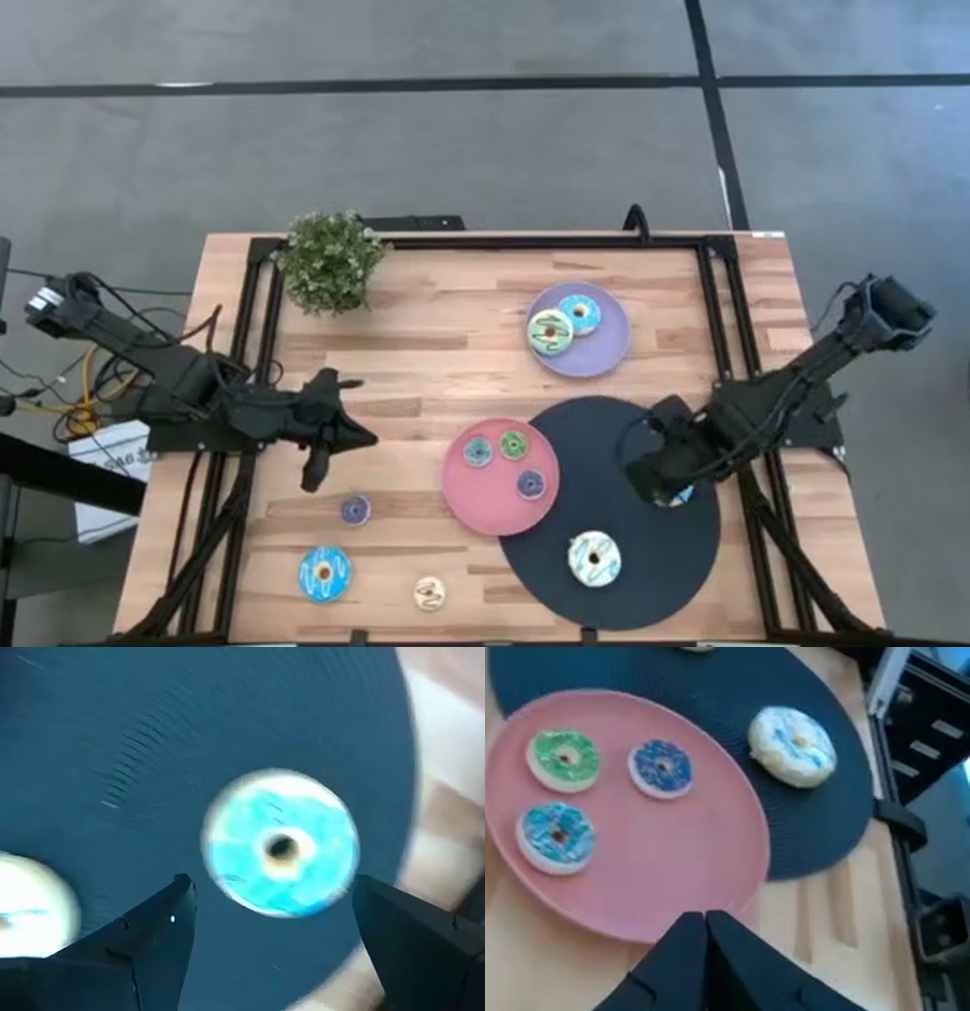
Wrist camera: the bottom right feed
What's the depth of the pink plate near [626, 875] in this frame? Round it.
around 13 inches
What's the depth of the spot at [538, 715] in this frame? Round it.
around 14 inches
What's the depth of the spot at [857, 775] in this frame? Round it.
around 22 inches
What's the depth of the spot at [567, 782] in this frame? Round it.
around 13 inches
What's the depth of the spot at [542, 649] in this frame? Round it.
around 17 inches
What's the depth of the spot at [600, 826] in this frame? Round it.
around 14 inches
